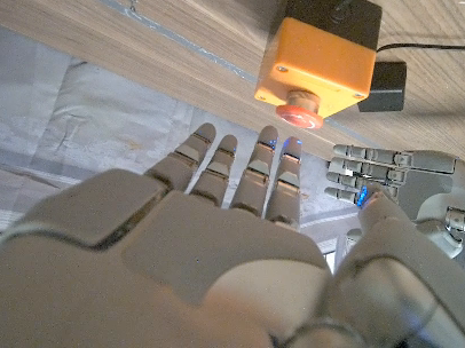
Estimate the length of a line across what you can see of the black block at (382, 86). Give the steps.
Real size ≈ 5.0 cm
Edges: (382, 62), (382, 111)
Size in pixels = 111 - 62 = 49 px
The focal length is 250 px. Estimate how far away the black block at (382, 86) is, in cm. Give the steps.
Depth = focal length * real size / size in pixels = 250 * 5.0 / 49 = 25.5 cm
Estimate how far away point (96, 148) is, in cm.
48.3
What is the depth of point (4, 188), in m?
0.41
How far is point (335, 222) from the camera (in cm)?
90.9
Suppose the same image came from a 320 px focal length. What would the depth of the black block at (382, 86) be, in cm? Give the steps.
Depth = focal length * real size / size in pixels = 320 * 5.0 / 49 = 32.7 cm
